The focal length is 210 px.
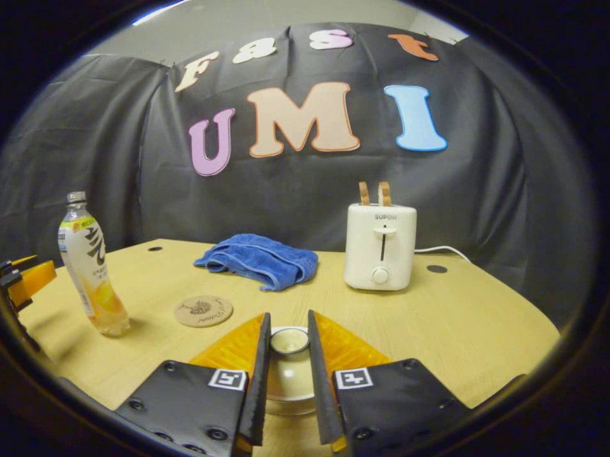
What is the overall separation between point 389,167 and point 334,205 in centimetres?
24.2

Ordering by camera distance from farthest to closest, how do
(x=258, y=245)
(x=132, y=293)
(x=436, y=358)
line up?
(x=258, y=245), (x=132, y=293), (x=436, y=358)

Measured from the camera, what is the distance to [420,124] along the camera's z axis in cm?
52.9

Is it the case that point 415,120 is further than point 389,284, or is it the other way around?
point 415,120

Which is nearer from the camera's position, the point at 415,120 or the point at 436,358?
the point at 436,358

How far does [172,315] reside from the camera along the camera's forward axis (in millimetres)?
240

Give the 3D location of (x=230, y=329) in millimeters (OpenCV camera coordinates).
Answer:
(-101, 158, 233)

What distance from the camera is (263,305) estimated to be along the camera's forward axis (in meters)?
0.312

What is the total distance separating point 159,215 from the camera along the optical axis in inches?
32.40

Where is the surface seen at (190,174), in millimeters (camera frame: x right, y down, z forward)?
(-537, -297, 819)

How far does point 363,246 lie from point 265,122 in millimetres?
625

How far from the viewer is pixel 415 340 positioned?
0.199m

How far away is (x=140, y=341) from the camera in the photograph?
0.515ft

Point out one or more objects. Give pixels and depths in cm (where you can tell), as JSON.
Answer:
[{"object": "coaster", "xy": [203, 311], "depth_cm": 26.2}, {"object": "teacup lid", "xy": [289, 341], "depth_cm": 11.4}, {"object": "bottle", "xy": [89, 265]}]

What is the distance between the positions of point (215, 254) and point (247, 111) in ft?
2.101

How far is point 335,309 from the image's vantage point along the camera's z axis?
304 mm

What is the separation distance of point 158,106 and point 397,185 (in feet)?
4.235

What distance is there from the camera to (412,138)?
1.808 feet
